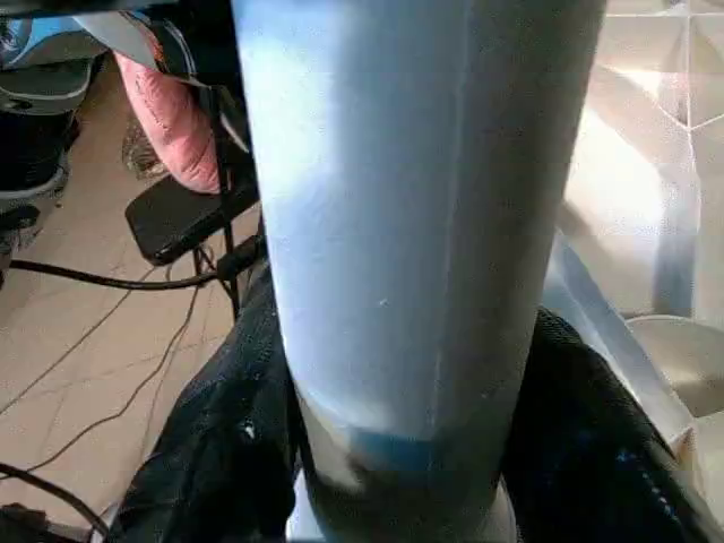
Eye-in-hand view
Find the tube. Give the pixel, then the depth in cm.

(419, 227), 4.9cm

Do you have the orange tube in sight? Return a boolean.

false

